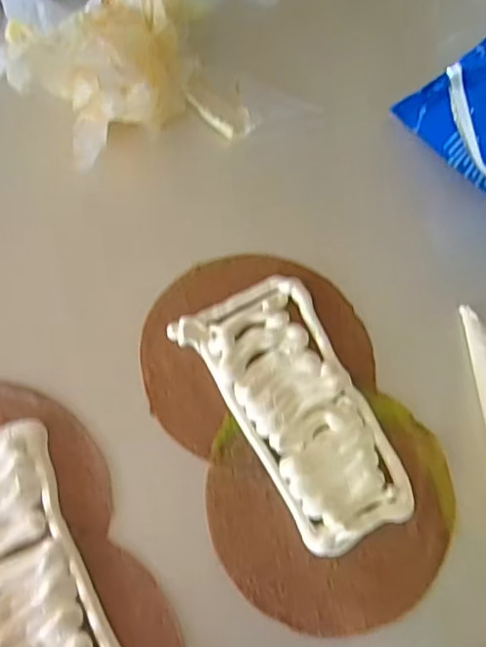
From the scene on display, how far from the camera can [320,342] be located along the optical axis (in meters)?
0.54

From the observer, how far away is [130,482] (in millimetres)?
482

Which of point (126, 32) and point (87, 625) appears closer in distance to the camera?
point (87, 625)

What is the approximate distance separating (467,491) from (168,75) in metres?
0.48

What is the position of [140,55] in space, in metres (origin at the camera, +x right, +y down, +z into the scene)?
(-0.098, -0.253, 0.563)

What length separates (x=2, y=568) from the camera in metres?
0.44

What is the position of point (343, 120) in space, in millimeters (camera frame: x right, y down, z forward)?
(103, -210, 631)

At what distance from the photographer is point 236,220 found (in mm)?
638

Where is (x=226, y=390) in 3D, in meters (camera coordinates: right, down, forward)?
(-0.015, 0.060, 0.514)

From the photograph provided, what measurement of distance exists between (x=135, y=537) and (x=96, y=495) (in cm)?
4.8

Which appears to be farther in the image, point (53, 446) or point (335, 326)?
point (335, 326)

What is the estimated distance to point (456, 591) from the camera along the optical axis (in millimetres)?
470

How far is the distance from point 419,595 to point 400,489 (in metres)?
0.08

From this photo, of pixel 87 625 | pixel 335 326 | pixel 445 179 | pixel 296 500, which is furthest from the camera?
pixel 445 179

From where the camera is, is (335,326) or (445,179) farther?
(445,179)

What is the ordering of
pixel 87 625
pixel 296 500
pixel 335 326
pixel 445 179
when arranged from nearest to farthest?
pixel 87 625 → pixel 296 500 → pixel 335 326 → pixel 445 179

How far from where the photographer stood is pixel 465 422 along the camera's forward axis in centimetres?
52.7

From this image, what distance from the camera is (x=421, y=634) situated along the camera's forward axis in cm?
45.5

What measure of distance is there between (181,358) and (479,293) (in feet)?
1.06

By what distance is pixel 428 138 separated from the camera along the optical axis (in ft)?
2.07

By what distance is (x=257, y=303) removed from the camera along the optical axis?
550 mm

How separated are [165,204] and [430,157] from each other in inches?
11.19

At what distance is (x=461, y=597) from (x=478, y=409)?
0.16 meters
